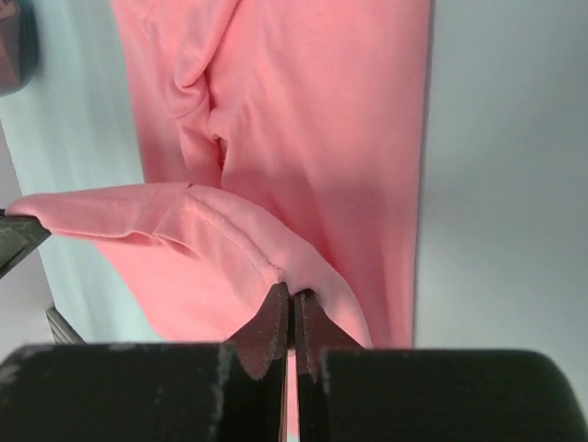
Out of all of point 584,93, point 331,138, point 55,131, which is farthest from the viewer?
point 55,131

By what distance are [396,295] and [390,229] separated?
33mm

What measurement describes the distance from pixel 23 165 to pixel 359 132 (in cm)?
64.7

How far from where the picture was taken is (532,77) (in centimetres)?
12.9

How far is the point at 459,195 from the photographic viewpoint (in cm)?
16.0

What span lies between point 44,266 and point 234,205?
0.717 metres

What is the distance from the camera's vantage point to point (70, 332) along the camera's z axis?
0.749 m

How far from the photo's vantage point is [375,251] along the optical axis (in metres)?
0.187

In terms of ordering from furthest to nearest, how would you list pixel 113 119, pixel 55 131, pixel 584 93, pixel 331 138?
pixel 55 131 → pixel 113 119 → pixel 331 138 → pixel 584 93

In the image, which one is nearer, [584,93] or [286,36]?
[584,93]

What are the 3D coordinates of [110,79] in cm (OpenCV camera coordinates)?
(-14.4, -11.1, 32.4)

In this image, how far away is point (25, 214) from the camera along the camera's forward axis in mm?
243

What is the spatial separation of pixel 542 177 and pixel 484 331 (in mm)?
70

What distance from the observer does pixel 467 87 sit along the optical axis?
0.143 m

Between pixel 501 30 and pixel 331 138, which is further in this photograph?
pixel 331 138

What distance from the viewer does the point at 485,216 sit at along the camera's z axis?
0.156 m

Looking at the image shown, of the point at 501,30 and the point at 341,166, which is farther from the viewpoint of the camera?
the point at 341,166

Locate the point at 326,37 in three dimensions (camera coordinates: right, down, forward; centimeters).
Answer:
(1.2, -7.0, 15.8)

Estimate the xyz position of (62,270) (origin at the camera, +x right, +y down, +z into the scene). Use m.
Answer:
(-0.372, 0.079, 0.666)

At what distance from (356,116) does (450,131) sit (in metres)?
0.036

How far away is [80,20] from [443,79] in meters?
0.311

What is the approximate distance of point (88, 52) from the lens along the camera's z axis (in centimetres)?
33.9

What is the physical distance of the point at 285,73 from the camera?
176 mm
